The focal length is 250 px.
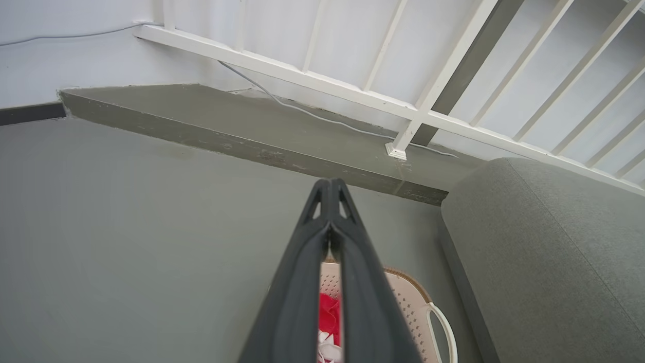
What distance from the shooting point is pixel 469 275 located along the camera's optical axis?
0.551 meters

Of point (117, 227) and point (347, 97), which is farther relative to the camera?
point (347, 97)

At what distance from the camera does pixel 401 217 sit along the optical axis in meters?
0.790

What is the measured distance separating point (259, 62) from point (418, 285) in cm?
67.8

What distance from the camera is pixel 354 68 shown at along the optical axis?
37.29 inches

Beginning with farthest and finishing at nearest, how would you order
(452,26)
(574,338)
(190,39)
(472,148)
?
1. (472,148)
2. (452,26)
3. (190,39)
4. (574,338)

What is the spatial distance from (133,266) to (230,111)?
50.3 centimetres

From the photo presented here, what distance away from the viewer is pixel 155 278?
1.524ft

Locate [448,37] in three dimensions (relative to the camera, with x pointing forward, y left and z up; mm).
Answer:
(870, -454, 516)

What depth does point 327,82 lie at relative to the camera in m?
0.729

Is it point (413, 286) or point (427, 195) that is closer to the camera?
point (413, 286)

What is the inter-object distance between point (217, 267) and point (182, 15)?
2.226ft

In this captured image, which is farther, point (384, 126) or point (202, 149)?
point (384, 126)

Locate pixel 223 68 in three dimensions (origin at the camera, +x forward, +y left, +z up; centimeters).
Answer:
(84.1, 33.8, 38.8)

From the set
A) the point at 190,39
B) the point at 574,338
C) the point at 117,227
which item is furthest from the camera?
the point at 190,39

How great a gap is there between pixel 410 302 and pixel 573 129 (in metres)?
0.914

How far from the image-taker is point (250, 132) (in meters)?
0.742

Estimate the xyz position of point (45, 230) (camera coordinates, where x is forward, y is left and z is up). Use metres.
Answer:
(0.455, 0.534, -0.095)

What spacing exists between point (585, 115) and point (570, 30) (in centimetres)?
34.0

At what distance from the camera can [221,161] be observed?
724mm

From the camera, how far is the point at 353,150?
846 millimetres

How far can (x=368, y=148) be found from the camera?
886 millimetres

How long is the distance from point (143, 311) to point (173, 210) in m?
0.218
